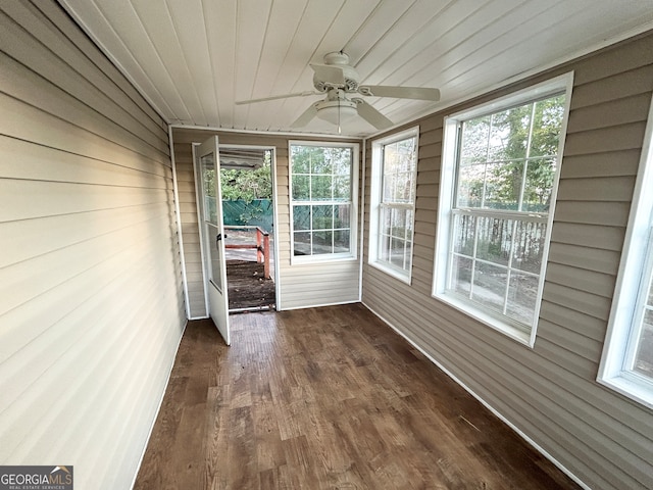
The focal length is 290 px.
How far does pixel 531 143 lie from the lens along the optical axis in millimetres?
1819

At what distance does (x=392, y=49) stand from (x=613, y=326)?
5.73 feet

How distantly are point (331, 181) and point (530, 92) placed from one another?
240cm

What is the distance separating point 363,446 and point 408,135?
271 cm

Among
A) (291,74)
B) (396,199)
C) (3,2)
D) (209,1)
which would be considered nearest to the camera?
(3,2)

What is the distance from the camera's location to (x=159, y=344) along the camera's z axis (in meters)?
2.26

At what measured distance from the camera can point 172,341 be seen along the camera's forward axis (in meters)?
2.72

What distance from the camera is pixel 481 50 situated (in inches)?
59.4

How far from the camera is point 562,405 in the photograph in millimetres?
1635

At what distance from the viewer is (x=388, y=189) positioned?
3.50 meters

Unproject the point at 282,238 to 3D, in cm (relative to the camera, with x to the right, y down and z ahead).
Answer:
(-57, -8, 373)

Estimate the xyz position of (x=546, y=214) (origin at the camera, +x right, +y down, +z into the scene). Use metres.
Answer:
(1.32, -0.18, 1.75)

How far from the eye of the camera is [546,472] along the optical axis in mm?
1635

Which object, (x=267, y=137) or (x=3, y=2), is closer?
(x=3, y=2)

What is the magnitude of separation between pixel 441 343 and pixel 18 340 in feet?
8.66

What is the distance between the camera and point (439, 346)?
2.60 m

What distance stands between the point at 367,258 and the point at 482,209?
184 cm

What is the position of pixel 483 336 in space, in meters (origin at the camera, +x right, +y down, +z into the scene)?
(1.15, 0.67, 2.14)

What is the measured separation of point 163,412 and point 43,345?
149 cm

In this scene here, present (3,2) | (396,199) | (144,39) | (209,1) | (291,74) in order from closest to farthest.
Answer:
(3,2), (209,1), (144,39), (291,74), (396,199)

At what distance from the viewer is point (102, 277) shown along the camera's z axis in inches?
53.8

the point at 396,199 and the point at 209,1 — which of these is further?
the point at 396,199
